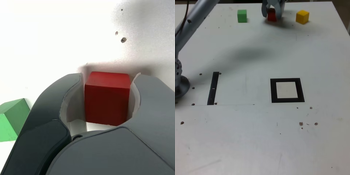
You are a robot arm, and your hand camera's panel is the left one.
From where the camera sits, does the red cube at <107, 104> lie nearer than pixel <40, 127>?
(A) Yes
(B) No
(B)
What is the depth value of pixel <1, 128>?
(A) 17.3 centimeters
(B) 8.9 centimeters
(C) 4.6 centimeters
(A)
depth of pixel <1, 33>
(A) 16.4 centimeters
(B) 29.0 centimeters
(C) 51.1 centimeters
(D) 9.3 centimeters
(A)
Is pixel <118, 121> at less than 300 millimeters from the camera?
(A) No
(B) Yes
(B)
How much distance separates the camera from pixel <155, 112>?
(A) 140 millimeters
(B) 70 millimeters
(B)
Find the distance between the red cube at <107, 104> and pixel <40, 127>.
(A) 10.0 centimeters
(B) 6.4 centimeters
(B)
